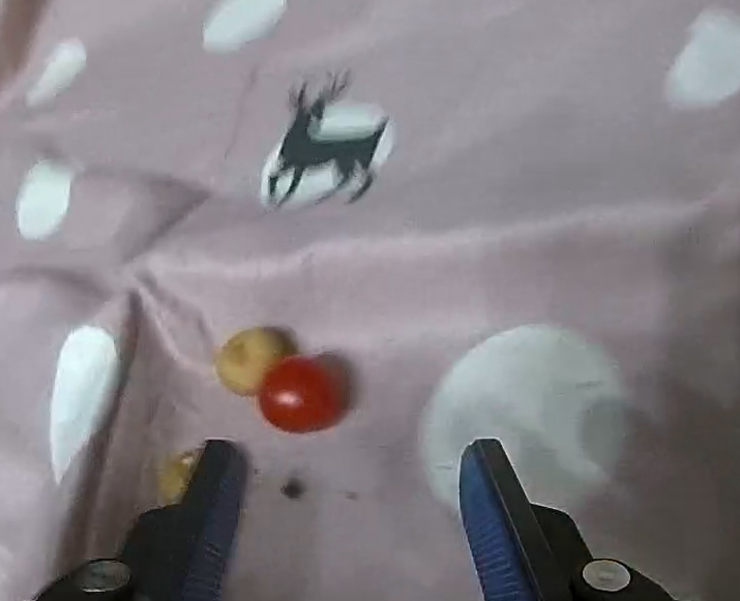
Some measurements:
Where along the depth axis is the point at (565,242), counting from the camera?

Approximately 20.0 centimetres.

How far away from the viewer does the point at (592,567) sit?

Approximately 7.8 centimetres.

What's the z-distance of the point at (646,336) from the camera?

Approximately 19.7 centimetres.

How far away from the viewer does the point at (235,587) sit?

Approximately 20.2 centimetres.

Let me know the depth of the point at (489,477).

Approximately 10.2 centimetres.

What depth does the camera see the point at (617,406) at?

Approximately 19.1 centimetres.

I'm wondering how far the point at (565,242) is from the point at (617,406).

Approximately 5.5 centimetres.

